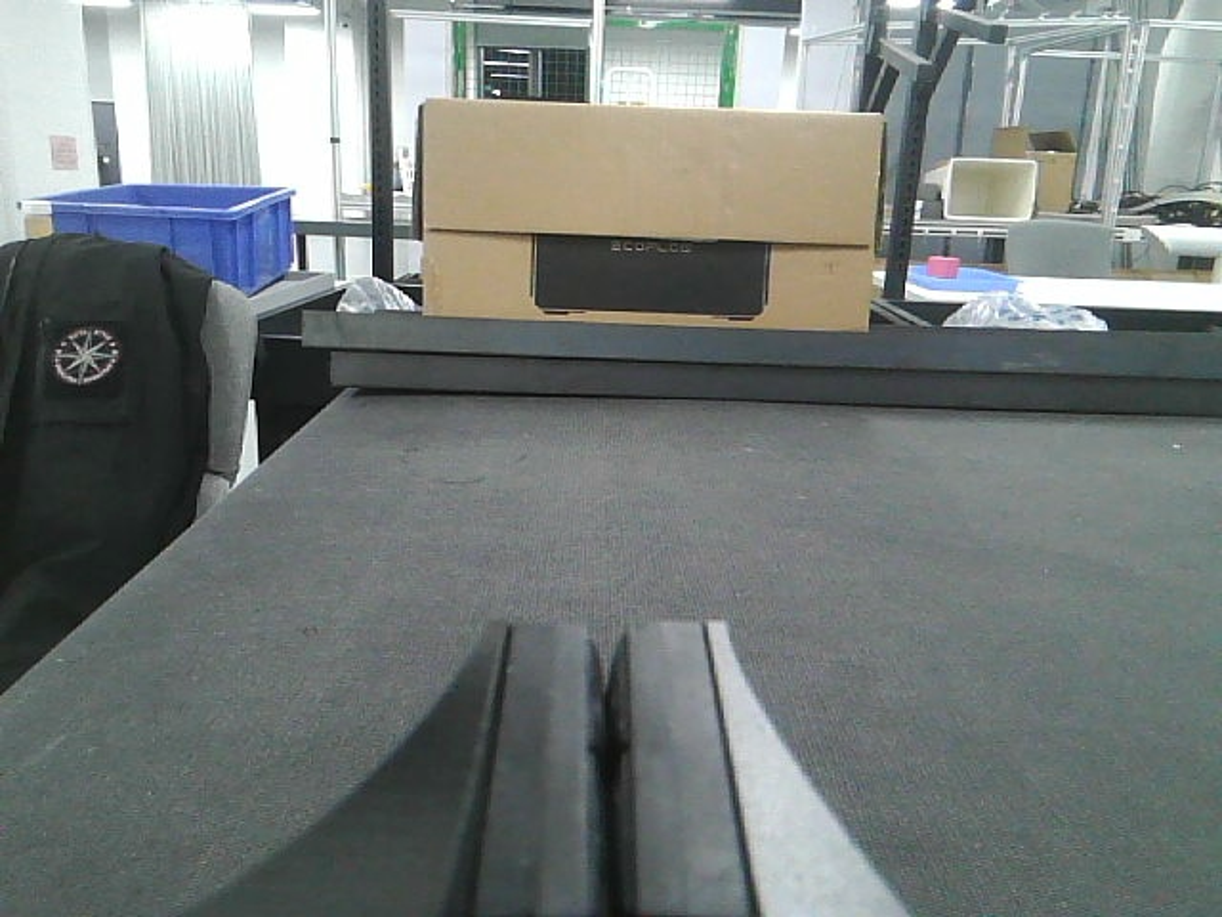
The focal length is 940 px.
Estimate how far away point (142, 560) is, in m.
0.987
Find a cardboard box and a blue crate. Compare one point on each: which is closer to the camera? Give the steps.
Cardboard box: pixel (650, 211), depth: about 92.3 cm
Blue crate: pixel (174, 226), depth: about 139.1 cm
Comparison: 92.3 < 139.1
Closer: cardboard box
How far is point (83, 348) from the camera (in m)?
1.009
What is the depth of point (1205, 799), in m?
0.362
